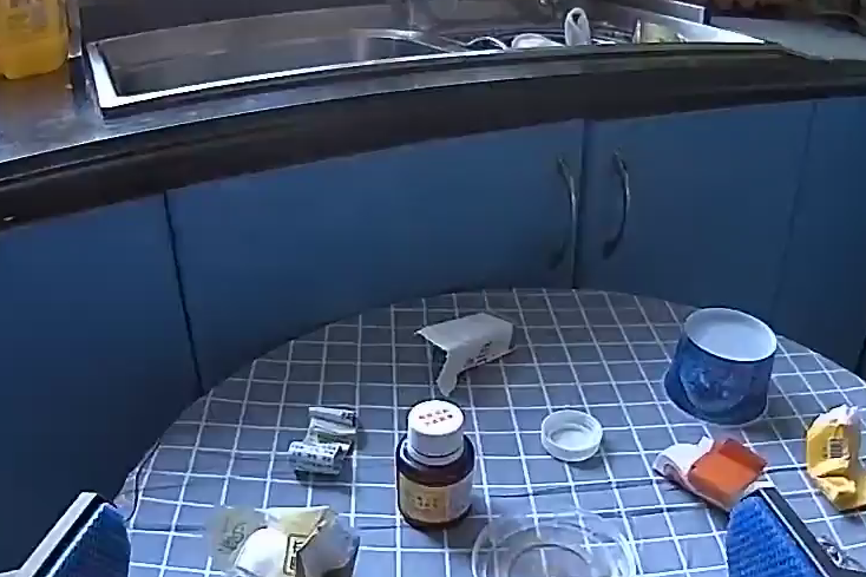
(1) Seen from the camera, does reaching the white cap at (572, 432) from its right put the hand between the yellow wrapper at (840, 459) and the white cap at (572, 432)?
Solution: yes
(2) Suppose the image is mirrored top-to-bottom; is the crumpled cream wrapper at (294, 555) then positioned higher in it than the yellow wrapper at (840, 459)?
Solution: yes
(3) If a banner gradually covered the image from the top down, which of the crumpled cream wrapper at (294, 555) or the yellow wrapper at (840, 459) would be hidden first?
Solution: the yellow wrapper
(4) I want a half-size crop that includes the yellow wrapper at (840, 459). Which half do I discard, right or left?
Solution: left
